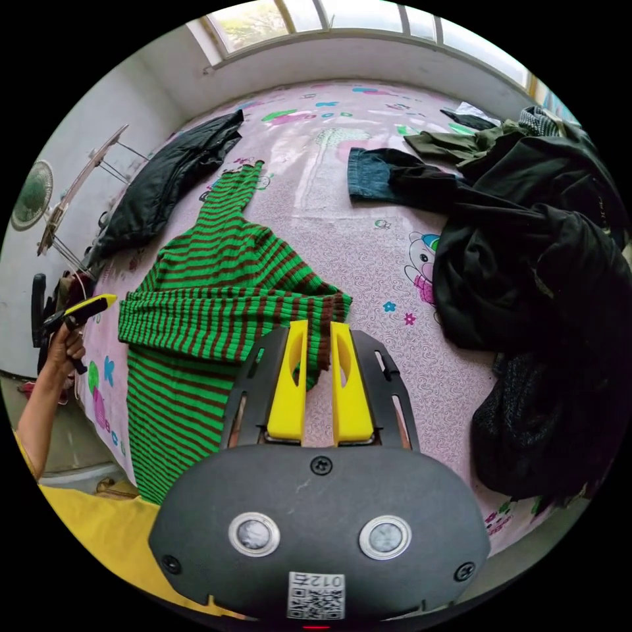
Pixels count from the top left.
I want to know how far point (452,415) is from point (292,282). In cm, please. Around 25.2 cm.
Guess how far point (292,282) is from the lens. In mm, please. Depth: 210 mm.
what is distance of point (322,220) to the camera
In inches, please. 9.7 in from the camera.
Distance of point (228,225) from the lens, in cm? Maybe 24.7 cm.
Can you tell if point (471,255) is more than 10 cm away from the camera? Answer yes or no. yes
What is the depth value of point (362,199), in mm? 246 mm or so.
